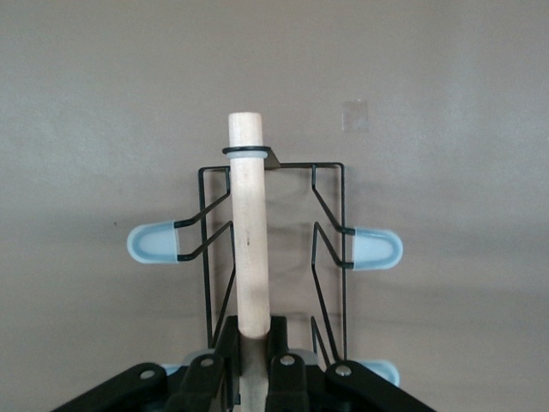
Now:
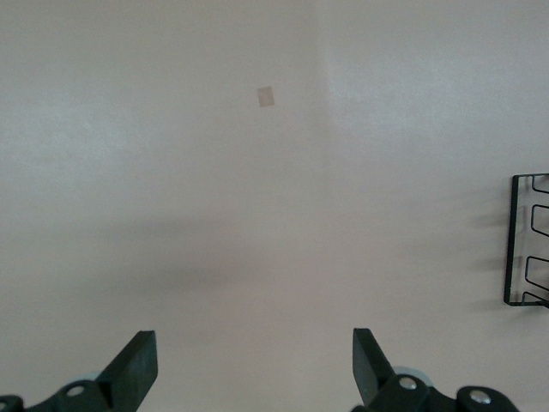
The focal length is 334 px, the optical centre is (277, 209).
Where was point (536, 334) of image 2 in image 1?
out of view
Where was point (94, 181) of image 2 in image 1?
[44, 221]
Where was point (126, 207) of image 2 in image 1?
[90, 271]
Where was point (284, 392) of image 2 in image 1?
out of view
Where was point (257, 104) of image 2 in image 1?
[339, 128]
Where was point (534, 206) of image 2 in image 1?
out of view
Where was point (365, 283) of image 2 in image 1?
out of view
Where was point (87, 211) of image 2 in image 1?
[24, 269]
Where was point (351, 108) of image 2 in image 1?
[501, 155]
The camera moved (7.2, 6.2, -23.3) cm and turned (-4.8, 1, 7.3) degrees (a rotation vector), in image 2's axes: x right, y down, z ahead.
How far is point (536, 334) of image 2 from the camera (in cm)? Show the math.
In image 1: out of view, so can't triangulate
Depth by eye ≈ 58.8 cm
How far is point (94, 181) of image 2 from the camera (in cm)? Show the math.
In image 1: (44, 221)
Lens distortion: small
Without the rotation = (44, 221) rotated by (4.8, -1, -7.3) degrees = (38, 223)
Shift in x = 38 − 94 = -56 px
Pixels from centre = 38 − 277 = -239 px
Depth = (focal length × move right − pixels from centre × move ahead) ÷ shift = (334 × 7.2 − (-239) × (-23.3)) ÷ (-56) = (2404.8 − 5568.7) ÷ (-56) = -3163.9 ÷ (-56) = 56.5 cm
